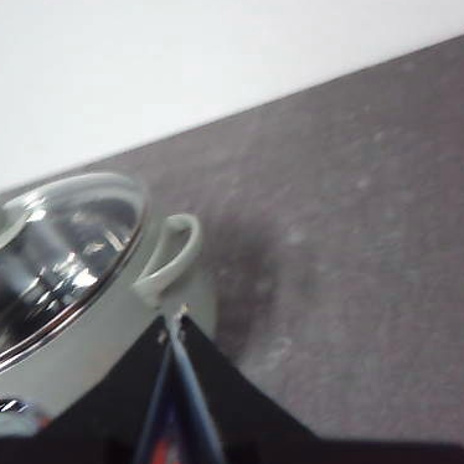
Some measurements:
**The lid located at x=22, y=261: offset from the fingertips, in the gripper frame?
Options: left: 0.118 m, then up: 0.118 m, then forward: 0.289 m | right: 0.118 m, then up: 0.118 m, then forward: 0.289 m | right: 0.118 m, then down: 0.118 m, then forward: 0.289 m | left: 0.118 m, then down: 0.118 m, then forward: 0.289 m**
left: 0.118 m, then down: 0.118 m, then forward: 0.289 m

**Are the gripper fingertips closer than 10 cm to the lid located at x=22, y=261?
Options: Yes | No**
No

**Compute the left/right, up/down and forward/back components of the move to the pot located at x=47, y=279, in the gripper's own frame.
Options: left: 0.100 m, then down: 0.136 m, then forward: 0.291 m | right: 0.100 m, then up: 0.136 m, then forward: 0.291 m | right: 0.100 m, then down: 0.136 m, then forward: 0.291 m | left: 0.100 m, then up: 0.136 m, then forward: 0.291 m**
left: 0.100 m, then down: 0.136 m, then forward: 0.291 m

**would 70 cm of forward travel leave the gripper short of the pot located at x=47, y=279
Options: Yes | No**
No

